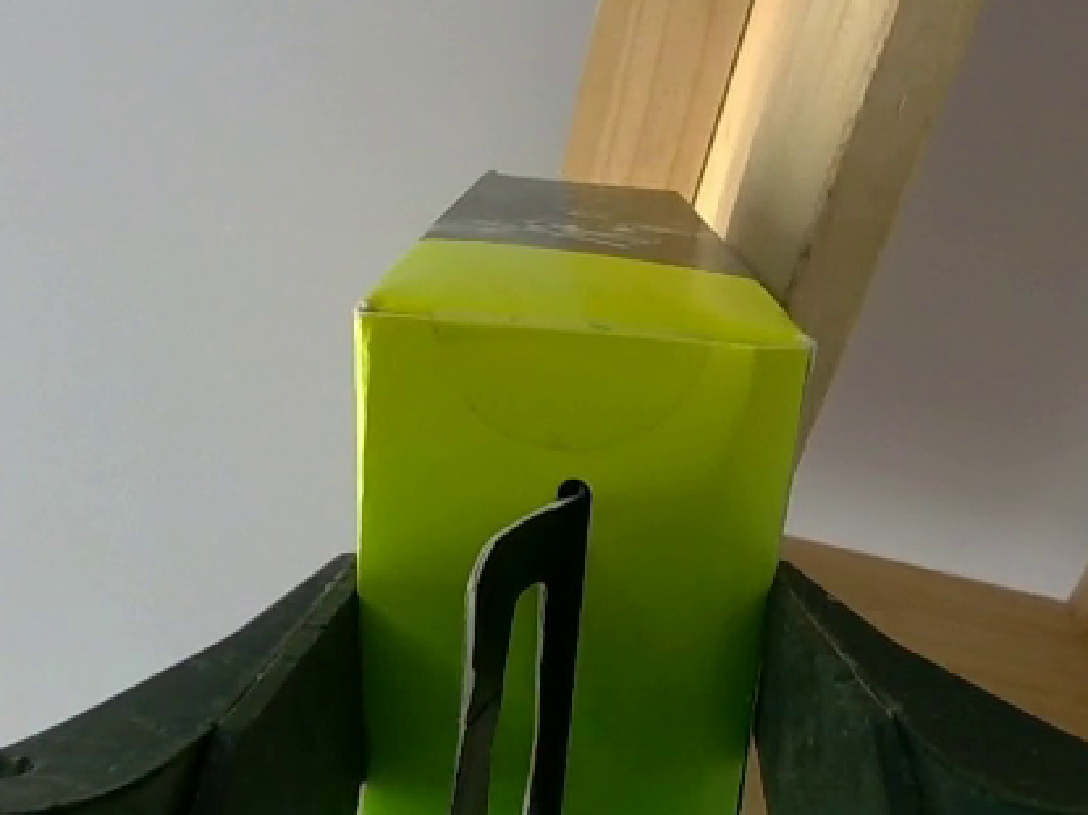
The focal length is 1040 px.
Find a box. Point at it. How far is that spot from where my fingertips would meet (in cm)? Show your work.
Where the fingertips would meet: pixel (545, 569), depth ≈ 14.9 cm
Box: pixel (580, 378), depth ≈ 11.8 cm
Forward = object depth - fingertip depth = 11.8 - 14.9 = -3.1 cm
Right of the fingertips ≈ 0.5 cm
Down from the fingertips ≈ -2.6 cm
Distance = sqrt(forward^2 + right^2 + down^2) = sqrt((-3.1)^2 + 0.5^2 + (-2.6)^2) = 4.1 cm
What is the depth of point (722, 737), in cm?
13.2
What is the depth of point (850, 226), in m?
0.193
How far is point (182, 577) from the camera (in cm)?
53.4
